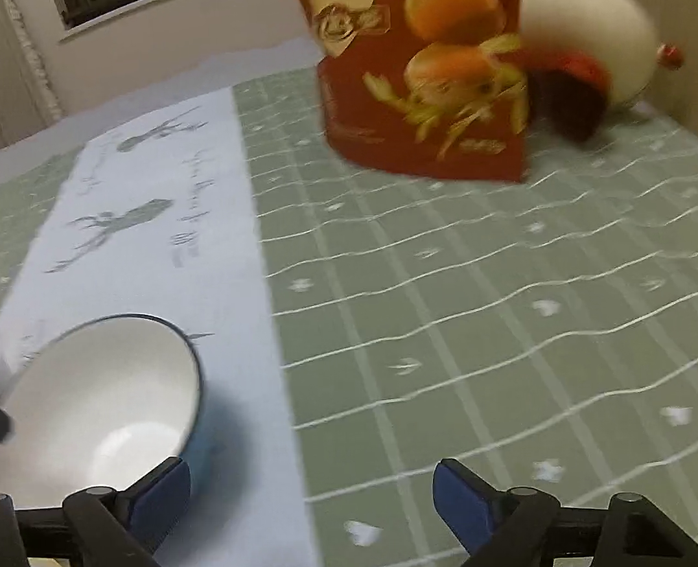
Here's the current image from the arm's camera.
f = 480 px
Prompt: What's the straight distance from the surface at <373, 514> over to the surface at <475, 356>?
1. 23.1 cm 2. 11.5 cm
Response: 2. 11.5 cm

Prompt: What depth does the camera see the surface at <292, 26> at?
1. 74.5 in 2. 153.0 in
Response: 1. 74.5 in

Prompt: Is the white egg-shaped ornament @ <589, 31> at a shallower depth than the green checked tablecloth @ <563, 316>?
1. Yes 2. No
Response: 2. No

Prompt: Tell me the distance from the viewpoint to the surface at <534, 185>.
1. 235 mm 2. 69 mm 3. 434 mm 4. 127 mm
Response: 3. 434 mm

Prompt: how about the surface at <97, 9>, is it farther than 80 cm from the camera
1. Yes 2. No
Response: 1. Yes

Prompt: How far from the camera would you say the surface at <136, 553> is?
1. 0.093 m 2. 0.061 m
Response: 2. 0.061 m

